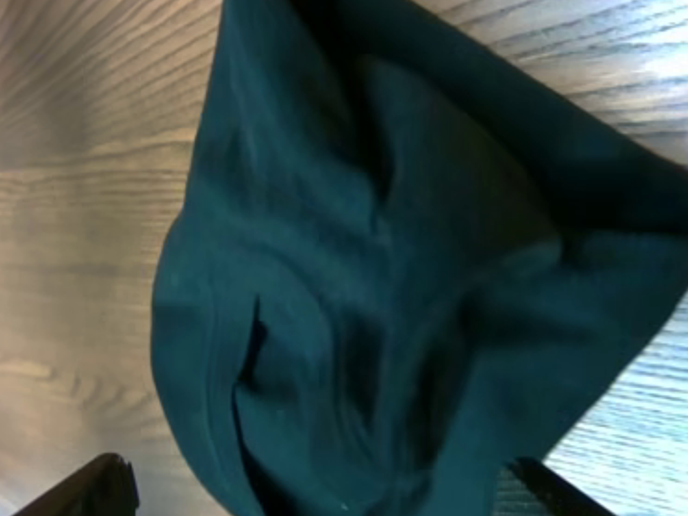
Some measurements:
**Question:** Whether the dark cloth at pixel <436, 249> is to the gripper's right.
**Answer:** yes

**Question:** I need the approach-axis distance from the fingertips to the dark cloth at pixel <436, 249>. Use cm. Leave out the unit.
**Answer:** 9

